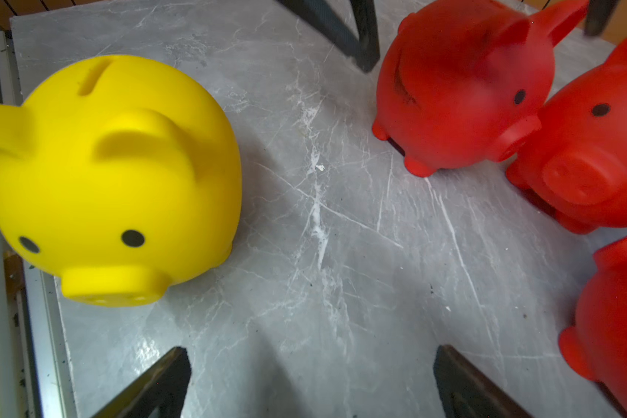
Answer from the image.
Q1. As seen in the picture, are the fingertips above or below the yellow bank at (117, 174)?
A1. Below

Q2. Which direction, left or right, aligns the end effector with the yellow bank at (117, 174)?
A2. Left

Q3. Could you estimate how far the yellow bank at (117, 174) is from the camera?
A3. Approximately 89 millimetres

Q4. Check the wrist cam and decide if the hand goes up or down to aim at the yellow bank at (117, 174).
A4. Up

